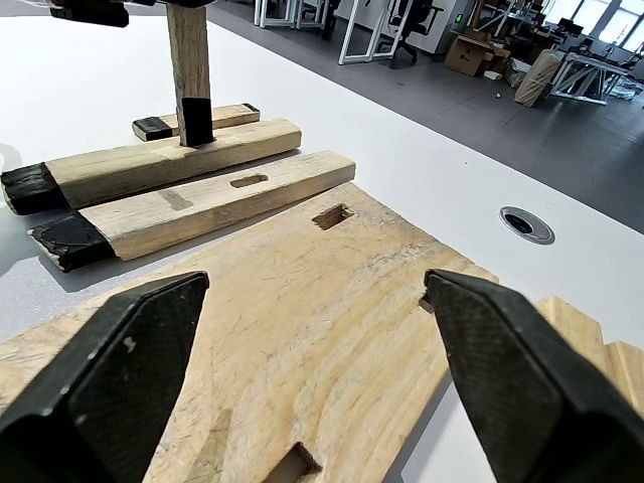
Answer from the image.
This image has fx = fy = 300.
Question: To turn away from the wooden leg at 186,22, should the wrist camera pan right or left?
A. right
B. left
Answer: A. right

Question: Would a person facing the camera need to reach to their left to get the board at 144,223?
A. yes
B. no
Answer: B. no

